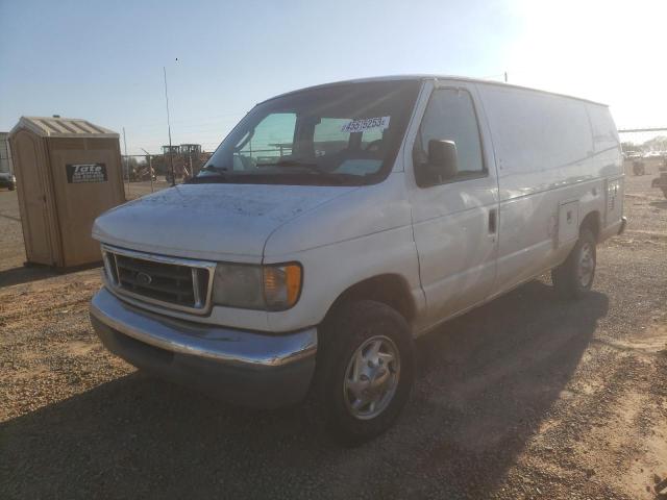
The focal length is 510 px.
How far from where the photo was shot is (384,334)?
2.93 m

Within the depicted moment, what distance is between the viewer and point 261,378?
7.89 feet

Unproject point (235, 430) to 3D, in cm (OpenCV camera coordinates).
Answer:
(-61, 112, 317)

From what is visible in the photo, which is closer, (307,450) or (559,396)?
(307,450)

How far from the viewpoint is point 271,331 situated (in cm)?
249

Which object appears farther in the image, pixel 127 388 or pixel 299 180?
pixel 127 388

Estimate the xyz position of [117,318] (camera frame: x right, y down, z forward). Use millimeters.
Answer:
(-1269, 401, 3002)

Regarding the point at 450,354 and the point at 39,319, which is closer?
the point at 450,354

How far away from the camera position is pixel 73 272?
777 cm

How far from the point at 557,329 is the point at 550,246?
78 centimetres

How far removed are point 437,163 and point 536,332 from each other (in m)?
2.39

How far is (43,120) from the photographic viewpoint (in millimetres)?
7844

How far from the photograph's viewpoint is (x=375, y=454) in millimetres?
2889

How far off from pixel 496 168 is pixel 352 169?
1.37m

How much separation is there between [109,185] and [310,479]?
6.93m

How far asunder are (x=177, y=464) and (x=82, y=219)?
6.15 m

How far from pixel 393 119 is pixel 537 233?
1943 millimetres

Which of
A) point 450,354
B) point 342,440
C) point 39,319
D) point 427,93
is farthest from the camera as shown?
point 39,319

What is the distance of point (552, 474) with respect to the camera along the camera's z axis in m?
2.68

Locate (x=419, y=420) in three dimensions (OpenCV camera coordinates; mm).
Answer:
(543, 1076, 3229)

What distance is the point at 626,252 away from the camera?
8.08 m

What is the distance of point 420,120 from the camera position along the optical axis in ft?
10.8

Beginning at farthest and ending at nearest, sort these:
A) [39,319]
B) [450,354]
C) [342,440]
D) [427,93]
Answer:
[39,319] → [450,354] → [427,93] → [342,440]
